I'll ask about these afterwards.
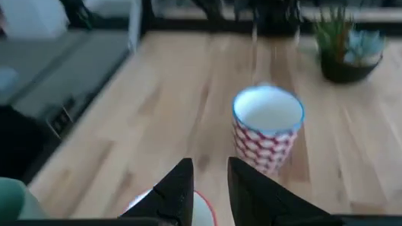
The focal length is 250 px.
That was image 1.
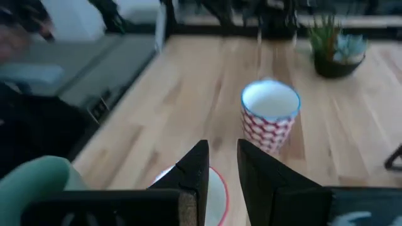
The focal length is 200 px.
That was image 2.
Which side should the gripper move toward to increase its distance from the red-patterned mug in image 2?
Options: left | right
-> left
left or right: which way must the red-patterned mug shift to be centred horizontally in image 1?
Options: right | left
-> left
